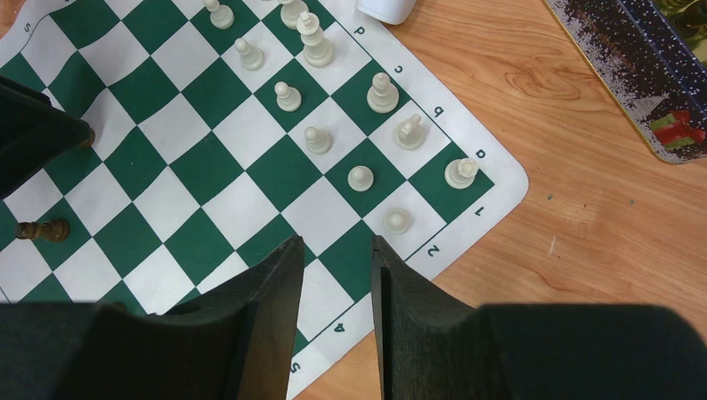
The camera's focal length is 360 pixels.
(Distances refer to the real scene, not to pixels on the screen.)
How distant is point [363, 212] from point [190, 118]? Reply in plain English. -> A string stretched from point [190, 118] to point [363, 212] would measure 13.4 centimetres.
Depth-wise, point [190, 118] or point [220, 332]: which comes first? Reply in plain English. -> Comparing point [190, 118] with point [220, 332], the nearer to the camera is point [220, 332].
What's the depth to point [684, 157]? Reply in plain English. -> From the viewpoint of this photo, point [684, 157] is 19.8 centimetres away.
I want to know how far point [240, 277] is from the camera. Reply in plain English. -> From the lens, point [240, 277] is about 9.8 centimetres away.
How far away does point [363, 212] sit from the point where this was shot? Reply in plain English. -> The z-distance from the camera to point [363, 212] is 22.4 centimetres.
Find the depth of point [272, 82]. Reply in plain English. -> Point [272, 82] has a depth from the camera of 23.9 centimetres.
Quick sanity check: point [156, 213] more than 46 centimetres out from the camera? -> No.
